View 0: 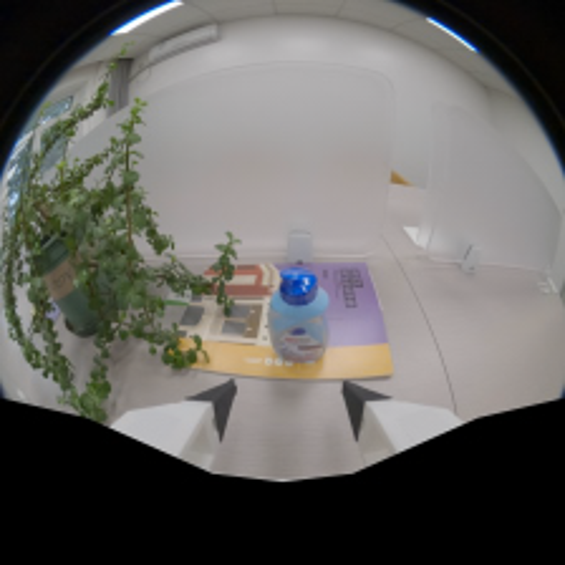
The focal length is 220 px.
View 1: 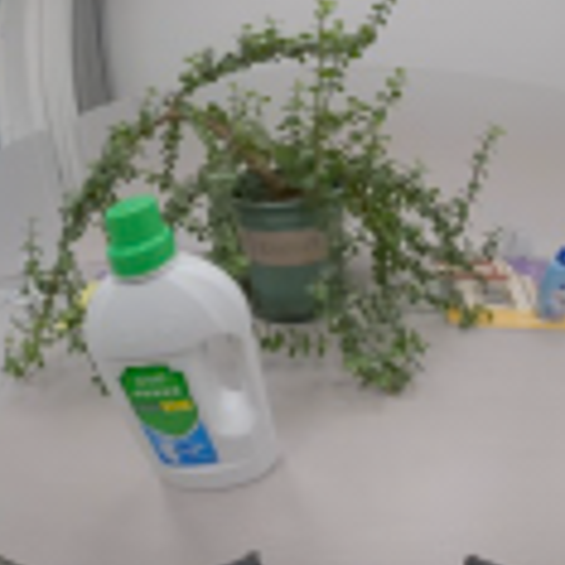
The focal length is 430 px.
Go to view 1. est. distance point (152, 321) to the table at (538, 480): 35.1 cm.
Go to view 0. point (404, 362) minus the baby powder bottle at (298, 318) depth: 4.5 cm.
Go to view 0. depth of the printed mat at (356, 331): 24.4 cm.
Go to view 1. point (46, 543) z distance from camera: 30.4 cm.
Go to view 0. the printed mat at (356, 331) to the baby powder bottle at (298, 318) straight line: 11.1 cm.
